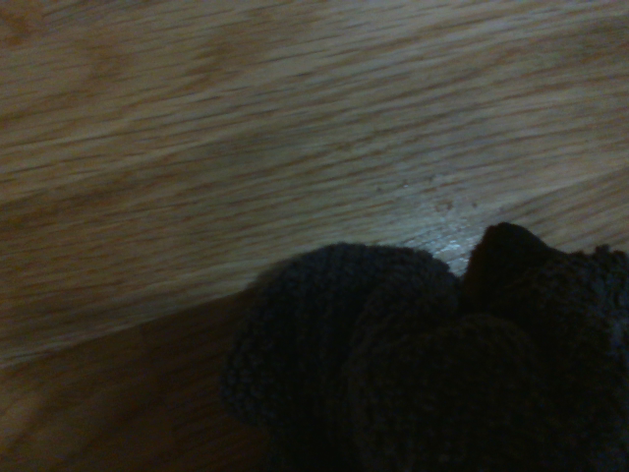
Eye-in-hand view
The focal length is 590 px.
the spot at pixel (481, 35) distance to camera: 0.207 m
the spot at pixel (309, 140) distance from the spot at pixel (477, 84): 0.061 m
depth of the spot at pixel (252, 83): 0.199 m
